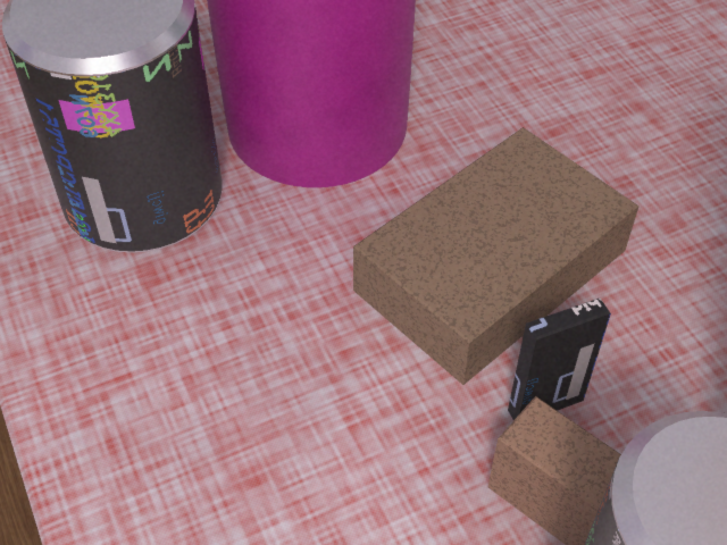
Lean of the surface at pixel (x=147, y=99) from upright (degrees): 0
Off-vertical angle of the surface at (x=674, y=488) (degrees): 90
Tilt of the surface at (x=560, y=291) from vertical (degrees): 0
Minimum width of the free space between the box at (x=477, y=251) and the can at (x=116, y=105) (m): 0.08
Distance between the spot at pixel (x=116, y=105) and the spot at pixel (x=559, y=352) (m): 0.19
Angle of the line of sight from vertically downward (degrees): 39
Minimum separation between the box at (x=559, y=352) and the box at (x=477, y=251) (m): 0.02
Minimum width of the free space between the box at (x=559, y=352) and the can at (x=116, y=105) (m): 0.16
